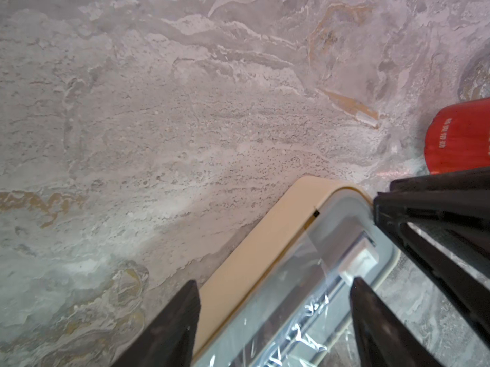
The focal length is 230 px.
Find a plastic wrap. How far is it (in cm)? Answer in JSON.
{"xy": [283, 329], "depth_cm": 10.5}
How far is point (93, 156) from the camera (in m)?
0.142
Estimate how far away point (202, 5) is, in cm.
15.3
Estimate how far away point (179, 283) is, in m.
0.154
